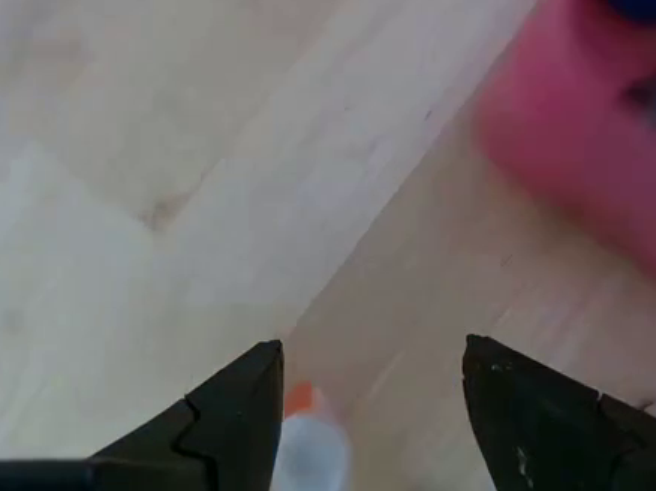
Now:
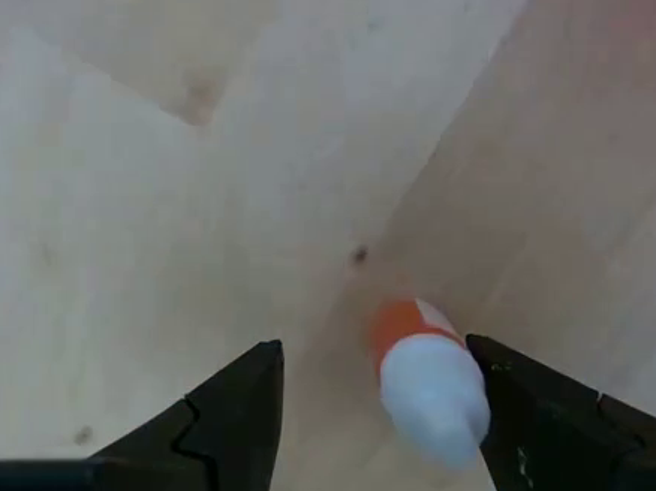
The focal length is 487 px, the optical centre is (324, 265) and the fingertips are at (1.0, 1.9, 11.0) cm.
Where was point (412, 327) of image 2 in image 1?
[306, 403]
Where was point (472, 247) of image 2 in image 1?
[366, 340]
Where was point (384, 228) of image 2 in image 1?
[299, 319]
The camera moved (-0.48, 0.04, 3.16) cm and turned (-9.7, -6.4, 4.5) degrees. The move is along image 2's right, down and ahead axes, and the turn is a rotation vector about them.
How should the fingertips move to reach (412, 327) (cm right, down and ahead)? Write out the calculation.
Match in image 1: (306, 403)
Lens distortion: small
Corrected for the turn = (306, 403) rotated by (9.7, 6.4, -4.5) degrees = (368, 316)
Disparity in x = 368 − 412 = -44 px
Pixels from centre = 368 − 324 = 44 px
Depth = (focal length × move right − pixels from centre × move ahead) ÷ disparity = (487 × (-0.48) − 44 × 3.16) ÷ (-44) = (-233.76 − 139.04) ÷ (-44) = -372.8 ÷ (-44) = 8.5 cm
Right of the camera = (x − centre x) × depth ÷ focal length = (412 − 324) × 8.5 ÷ 487 = 1.5 cm
Down from the camera = (y − centre y) × depth ÷ focal length = (327 − 265) × 8.5 ÷ 487 = 1.1 cm
Offset = (right, down, depth) − fingertips = (1.5, 1.1, 8.5) − (1.0, 1.9, 11.0) = (0.5, -0.8, -2.5) cm
Between the fingers? maybe
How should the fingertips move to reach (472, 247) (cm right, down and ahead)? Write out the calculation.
Match in image 1: (366, 340)
Lens distortion: small
Corrected for the turn = (366, 340) rotated by (9.7, 6.4, -4.5) degrees = (423, 252)
Disparity in x = 423 − 472 = -49 px
Pixels from centre = 423 − 324 = 99 px
Depth = (focal length × move right − pixels from centre × move ahead) ÷ disparity = (487 × (-0.48) − 99 × 3.16) ÷ (-49) = (-233.76 − 312.84) ÷ (-49) = -546.6 ÷ (-49) = 11.2 cm
Right of the camera = (x − centre x) × depth ÷ focal length = (472 − 324) × 11.2 ÷ 487 = 3.4 cm
Down from the camera = (y − centre y) × depth ÷ focal length = (247 − 265) × 11.2 ÷ 487 = -0.4 cm
Offset = (right, down, depth) − fingertips = (3.4, -0.4, 11.2) − (1.0, 1.9, 11.0) = (2.4, -2.3, 0.2) cm
Between the fingers? no
